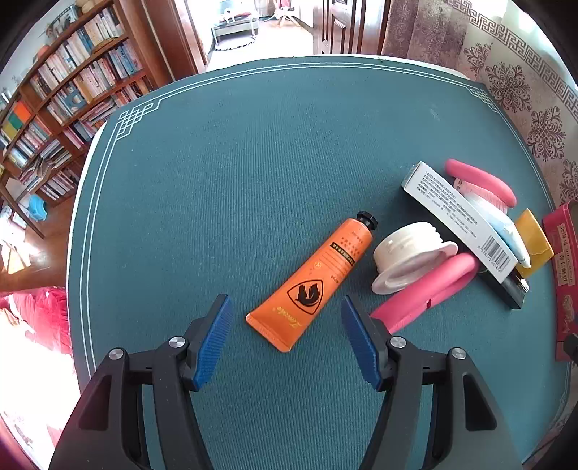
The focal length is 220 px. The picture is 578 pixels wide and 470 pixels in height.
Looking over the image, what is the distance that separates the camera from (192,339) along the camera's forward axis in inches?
3.15

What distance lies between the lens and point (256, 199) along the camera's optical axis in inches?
8.80

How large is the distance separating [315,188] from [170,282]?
0.177m

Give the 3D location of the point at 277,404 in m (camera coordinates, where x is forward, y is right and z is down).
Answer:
(0.163, -0.007, 0.146)

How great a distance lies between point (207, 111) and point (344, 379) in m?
0.371

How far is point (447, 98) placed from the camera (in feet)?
0.880

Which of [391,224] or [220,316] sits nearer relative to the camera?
[220,316]

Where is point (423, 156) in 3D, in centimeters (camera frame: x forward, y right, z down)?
(22.9, 17.6, -11.0)

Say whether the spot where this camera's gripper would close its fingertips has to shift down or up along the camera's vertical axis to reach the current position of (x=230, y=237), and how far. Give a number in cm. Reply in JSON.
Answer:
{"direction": "up", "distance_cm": 4.0}

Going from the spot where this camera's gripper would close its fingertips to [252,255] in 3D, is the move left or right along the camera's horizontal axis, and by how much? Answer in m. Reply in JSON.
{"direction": "left", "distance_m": 0.030}

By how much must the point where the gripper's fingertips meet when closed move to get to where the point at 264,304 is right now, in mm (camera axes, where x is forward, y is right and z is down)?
(51, -17, 18)

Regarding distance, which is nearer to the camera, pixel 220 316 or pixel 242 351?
pixel 220 316

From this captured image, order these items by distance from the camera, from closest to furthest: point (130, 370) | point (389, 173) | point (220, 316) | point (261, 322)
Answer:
point (130, 370), point (220, 316), point (261, 322), point (389, 173)

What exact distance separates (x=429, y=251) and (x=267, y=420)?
20.4 centimetres

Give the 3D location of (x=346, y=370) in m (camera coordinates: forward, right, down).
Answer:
(0.169, 0.054, 0.113)

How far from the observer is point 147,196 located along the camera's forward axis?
23.6 centimetres

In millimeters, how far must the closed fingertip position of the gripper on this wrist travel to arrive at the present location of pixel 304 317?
55

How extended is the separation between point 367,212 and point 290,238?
82 mm

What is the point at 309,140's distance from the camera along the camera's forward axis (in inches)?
9.55

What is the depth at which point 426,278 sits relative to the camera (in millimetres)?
150

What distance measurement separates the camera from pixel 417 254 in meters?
0.149

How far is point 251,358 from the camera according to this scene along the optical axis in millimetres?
178

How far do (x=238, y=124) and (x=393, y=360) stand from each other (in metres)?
0.295

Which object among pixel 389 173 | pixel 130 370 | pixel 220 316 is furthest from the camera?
pixel 389 173

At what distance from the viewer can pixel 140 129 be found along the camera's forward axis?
0.279 metres

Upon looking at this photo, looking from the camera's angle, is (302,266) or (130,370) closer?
(130,370)

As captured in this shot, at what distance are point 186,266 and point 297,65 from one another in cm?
36.8
